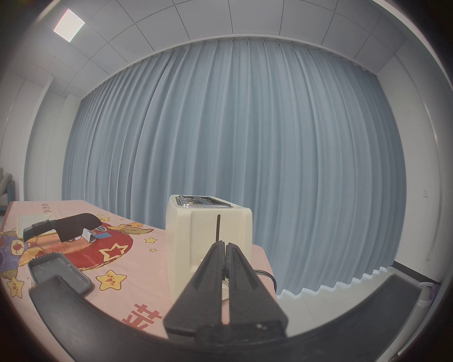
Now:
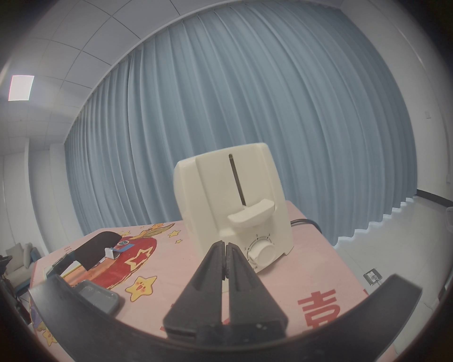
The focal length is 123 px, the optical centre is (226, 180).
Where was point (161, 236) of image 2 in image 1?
[138, 237]
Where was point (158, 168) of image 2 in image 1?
[157, 167]
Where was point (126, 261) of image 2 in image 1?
[100, 250]
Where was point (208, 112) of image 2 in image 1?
[222, 135]
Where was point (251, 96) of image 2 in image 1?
[265, 135]
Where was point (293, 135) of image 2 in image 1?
[289, 183]
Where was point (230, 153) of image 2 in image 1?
[219, 214]
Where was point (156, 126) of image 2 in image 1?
[170, 127]
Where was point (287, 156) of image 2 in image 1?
[277, 201]
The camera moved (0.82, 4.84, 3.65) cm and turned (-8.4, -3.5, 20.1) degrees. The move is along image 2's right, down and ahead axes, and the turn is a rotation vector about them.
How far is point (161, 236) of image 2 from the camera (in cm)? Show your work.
Match in image 1: (138, 237)
Lens distortion: too large to triangulate
Estimated depth ≈ 33.6 cm
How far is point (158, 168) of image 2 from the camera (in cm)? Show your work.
Match in image 1: (157, 167)
Lens distortion: too large to triangulate
Estimated depth ≈ 90.9 cm
